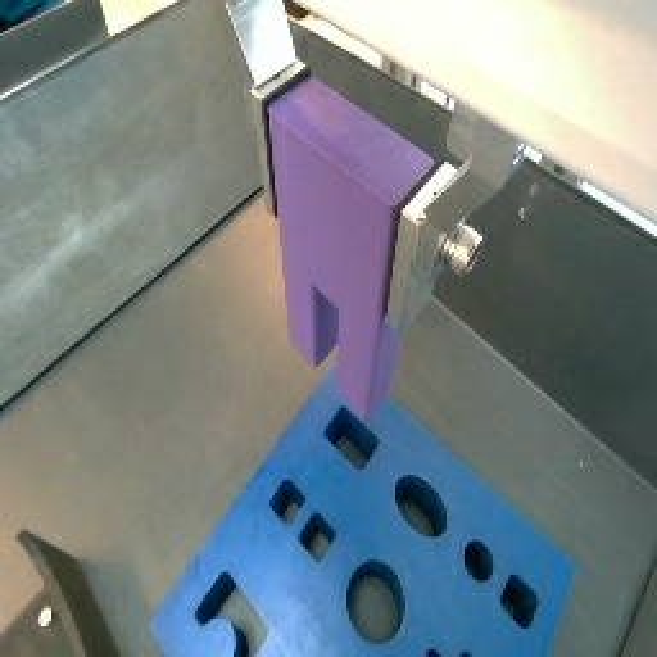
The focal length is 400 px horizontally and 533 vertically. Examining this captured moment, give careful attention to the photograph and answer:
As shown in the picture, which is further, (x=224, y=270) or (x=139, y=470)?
(x=224, y=270)

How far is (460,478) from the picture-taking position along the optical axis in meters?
0.332

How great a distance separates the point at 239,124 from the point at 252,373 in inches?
11.65

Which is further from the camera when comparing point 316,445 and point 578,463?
point 578,463

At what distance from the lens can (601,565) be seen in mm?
343

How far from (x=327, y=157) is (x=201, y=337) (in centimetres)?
38.1

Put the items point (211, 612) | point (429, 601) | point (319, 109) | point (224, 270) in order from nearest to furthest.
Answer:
point (319, 109), point (429, 601), point (211, 612), point (224, 270)

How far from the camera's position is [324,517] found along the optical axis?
324 millimetres

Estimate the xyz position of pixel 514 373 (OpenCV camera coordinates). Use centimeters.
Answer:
(20.8, 3.6, 42.9)

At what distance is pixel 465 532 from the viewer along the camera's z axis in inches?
12.33

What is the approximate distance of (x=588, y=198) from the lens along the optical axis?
1.003 ft

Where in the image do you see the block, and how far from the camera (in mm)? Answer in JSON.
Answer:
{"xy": [342, 283], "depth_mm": 144}

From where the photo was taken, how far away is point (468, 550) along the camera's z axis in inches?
12.67

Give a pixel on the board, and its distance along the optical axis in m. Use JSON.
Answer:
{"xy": [442, 596], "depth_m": 0.294}

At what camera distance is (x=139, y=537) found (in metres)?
0.371

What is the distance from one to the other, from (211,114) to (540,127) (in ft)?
1.821

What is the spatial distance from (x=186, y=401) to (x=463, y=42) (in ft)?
1.352

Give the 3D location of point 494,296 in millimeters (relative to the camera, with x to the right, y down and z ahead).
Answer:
(180, -25, 415)

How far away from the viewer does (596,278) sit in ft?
1.075
